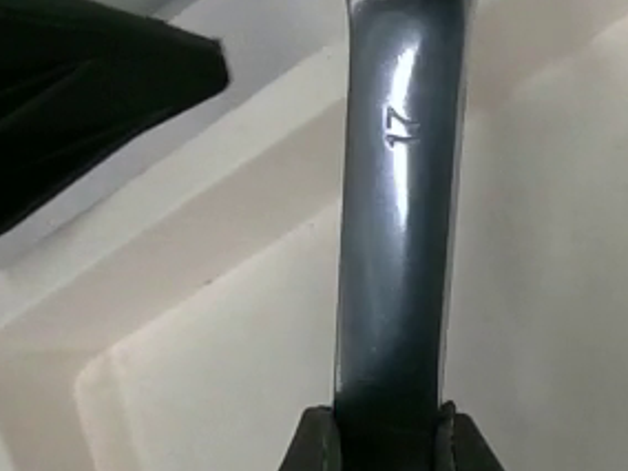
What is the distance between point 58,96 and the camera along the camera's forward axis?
0.205m

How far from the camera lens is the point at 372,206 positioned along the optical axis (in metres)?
0.123

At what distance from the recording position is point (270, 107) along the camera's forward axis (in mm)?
215

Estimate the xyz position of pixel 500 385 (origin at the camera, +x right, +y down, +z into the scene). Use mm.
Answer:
(45, 36, 204)

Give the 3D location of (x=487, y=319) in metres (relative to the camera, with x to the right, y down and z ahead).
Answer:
(0.043, 0.021, 0.211)

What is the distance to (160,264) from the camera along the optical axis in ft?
0.772

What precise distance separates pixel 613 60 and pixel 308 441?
141 mm

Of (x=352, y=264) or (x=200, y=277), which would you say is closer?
(x=352, y=264)

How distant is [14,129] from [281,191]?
0.064 m

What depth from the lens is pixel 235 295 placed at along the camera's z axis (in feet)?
0.810

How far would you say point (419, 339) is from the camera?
12.6 cm

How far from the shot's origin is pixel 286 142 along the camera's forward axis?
21.3 cm

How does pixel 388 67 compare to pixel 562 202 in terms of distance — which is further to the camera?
pixel 562 202

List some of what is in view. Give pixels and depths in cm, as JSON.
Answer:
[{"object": "longer wrench", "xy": [399, 138], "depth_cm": 12.0}]

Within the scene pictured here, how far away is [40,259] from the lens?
0.233m

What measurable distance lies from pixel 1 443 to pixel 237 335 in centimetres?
6.6

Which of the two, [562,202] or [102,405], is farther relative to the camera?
[102,405]

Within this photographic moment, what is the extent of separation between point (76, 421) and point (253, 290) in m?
0.064
